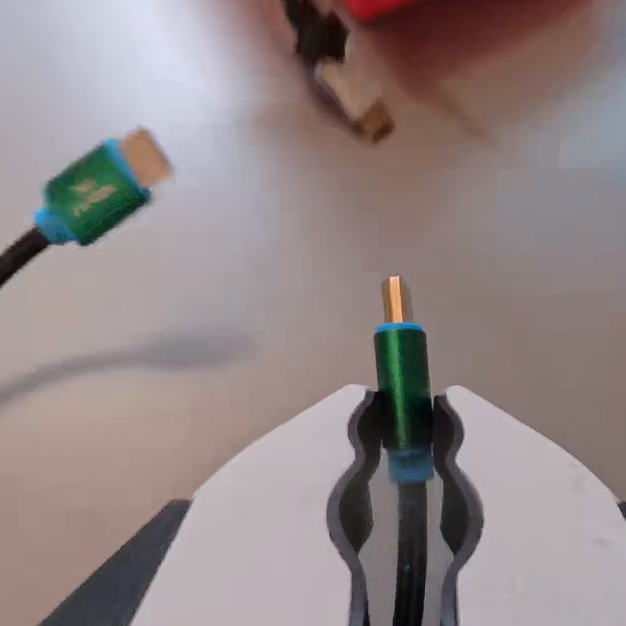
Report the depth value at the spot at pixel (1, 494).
22.6 centimeters

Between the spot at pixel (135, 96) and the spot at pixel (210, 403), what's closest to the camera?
The spot at pixel (210, 403)

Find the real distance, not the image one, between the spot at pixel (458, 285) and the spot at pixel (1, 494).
18.7 centimeters

